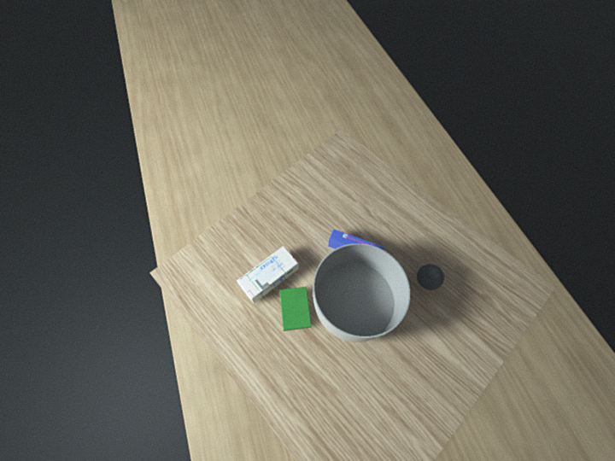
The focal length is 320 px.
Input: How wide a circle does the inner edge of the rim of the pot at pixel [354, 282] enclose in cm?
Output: 12.7
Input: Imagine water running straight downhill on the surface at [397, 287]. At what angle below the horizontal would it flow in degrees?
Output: 86
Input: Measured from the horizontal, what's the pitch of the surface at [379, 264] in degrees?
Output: 86
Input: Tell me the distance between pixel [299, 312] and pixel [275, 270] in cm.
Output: 7.2
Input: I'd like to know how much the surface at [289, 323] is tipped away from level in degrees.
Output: 0
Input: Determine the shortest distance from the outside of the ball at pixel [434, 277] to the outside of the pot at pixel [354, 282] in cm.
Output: 3.8
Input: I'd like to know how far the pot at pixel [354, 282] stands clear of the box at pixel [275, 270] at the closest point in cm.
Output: 3.8
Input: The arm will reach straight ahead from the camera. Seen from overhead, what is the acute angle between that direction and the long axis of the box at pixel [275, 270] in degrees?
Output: 50
